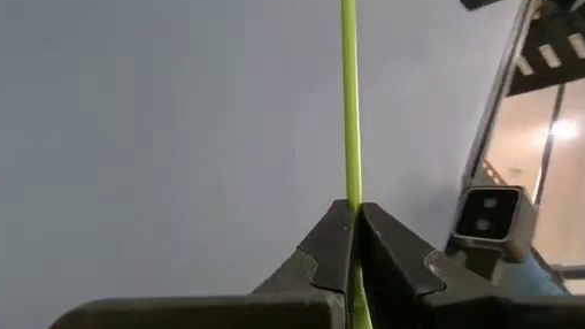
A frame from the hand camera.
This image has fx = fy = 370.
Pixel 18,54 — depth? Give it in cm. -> 15.9cm.
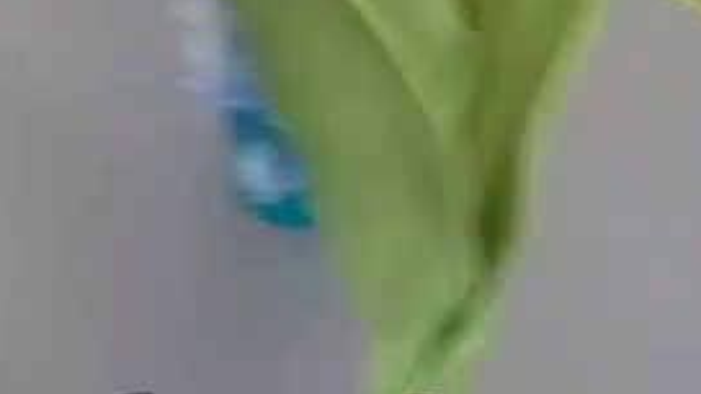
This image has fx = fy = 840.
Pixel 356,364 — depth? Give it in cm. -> 34.7cm.
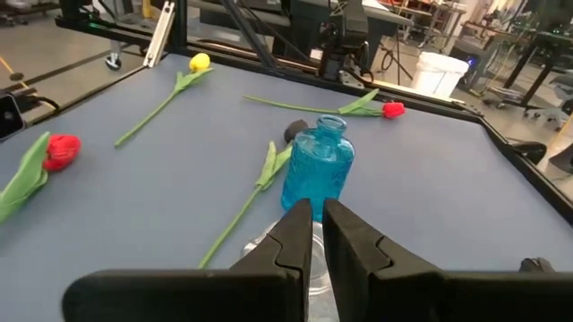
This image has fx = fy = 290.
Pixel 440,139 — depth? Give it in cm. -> 56.7cm.
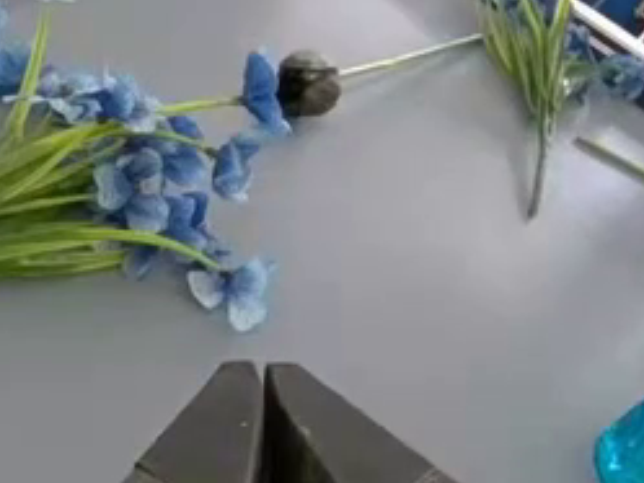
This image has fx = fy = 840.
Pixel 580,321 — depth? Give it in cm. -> 43.8cm.
